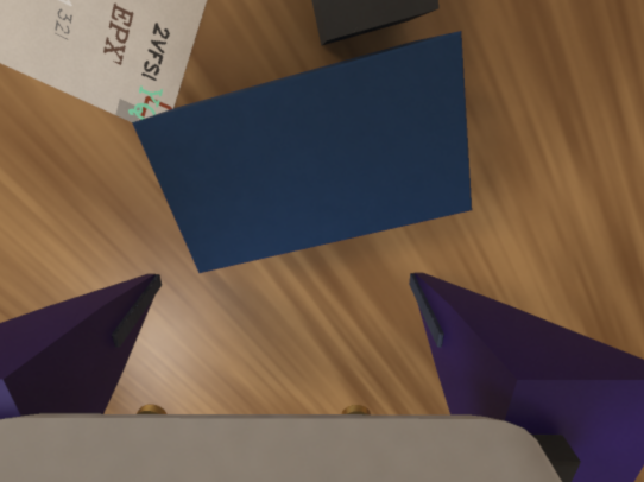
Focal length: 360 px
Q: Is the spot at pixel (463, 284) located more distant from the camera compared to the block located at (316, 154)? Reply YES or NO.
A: YES
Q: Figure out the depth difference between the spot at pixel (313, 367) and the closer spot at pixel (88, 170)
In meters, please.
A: approx. 0.047 m
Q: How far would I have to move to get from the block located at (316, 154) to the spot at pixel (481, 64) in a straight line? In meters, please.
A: approx. 0.069 m
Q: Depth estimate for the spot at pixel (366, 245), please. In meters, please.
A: approx. 0.146 m
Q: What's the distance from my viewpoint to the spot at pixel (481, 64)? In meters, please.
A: approx. 0.119 m
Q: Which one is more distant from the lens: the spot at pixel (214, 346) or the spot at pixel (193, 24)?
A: the spot at pixel (214, 346)
